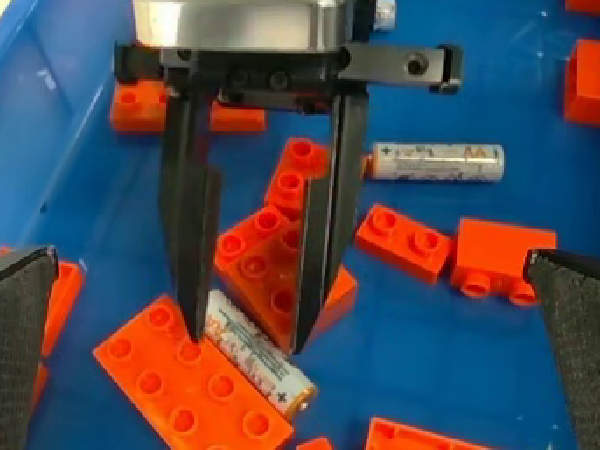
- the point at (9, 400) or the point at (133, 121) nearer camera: the point at (9, 400)
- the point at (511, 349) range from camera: 219 mm
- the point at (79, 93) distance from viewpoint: 262 mm
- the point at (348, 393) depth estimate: 210 mm
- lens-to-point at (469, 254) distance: 222 mm
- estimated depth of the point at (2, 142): 218 mm
